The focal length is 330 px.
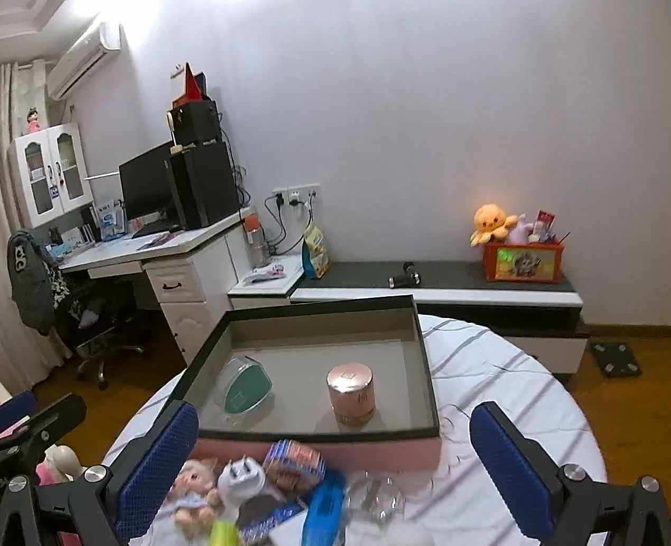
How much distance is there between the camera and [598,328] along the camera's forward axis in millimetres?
1269

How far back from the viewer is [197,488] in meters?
0.227

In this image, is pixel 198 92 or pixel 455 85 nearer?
pixel 455 85

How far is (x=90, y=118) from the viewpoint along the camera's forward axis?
1674 millimetres

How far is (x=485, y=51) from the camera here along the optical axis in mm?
1009

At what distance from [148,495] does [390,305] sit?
1.319 ft

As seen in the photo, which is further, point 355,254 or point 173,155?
point 355,254

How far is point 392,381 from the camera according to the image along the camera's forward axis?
362 millimetres

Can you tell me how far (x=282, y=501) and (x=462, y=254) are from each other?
136.4 cm

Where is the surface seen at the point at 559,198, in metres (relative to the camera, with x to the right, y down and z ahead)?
(0.972, -0.356, 1.158)

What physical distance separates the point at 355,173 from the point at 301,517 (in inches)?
53.92

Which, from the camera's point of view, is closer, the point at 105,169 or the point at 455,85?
the point at 455,85

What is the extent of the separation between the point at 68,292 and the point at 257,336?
168.5 cm

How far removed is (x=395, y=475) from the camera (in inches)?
9.69

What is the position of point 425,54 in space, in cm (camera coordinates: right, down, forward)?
(36.7, -92.1, 109.7)

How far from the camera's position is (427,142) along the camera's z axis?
1261 mm

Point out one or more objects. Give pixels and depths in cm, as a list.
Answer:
- rose-gold jar (350,392): 28.7 cm
- round striped table (523,399): 29.2 cm

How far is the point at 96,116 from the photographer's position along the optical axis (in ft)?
5.442
